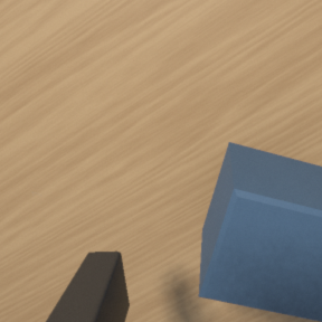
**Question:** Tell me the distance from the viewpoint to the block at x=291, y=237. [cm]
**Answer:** Depth: 11.1 cm.

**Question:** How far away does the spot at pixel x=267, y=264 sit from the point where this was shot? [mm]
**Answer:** I'd estimate 115 mm.

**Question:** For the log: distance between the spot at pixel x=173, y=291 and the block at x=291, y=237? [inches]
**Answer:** I'd say 3.2 in.

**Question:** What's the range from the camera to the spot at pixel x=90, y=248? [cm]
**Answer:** Roughly 17.3 cm from the viewpoint.

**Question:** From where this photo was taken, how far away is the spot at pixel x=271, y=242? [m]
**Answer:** About 0.112 m.

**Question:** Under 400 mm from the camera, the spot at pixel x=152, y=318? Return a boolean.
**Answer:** true

